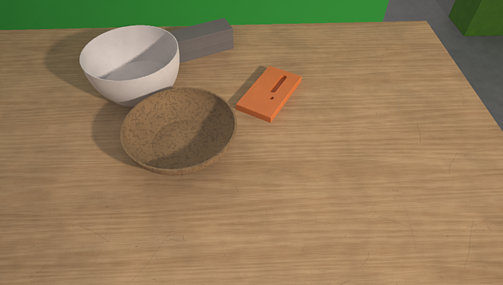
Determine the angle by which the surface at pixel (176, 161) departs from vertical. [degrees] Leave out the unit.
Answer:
90
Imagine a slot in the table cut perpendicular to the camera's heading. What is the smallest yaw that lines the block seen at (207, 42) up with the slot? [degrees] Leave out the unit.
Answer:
26
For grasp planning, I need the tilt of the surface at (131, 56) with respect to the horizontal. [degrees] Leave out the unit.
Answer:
64
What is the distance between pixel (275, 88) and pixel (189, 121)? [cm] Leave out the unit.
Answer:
14.1
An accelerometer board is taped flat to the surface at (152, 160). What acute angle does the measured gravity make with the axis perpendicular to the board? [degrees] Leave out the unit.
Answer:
28
